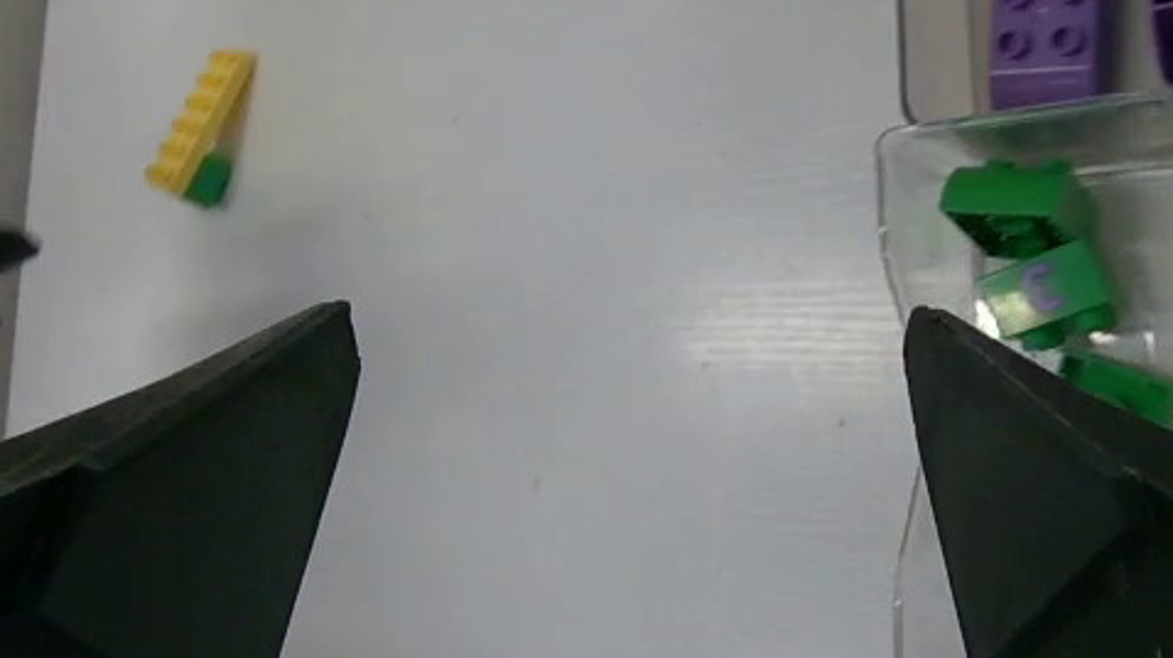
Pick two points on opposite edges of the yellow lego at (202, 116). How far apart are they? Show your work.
Physical span: about 9.2 cm
Edges: (164, 187), (238, 51)
Span in the image = sqrt((238 - 164)^2 + (187 - 51)^2) = 155 px
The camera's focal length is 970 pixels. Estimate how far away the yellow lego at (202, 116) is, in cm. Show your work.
Depth = focal length * physical span / span in the image = 970 * 9.2 / 155 = 57.6 cm
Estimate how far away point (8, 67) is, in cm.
81.2
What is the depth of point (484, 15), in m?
0.472
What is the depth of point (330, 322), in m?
0.139
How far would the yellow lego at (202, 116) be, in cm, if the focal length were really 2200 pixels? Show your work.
Depth = focal length * physical span / span in the image = 2200 * 9.2 / 155 = 130.6 cm
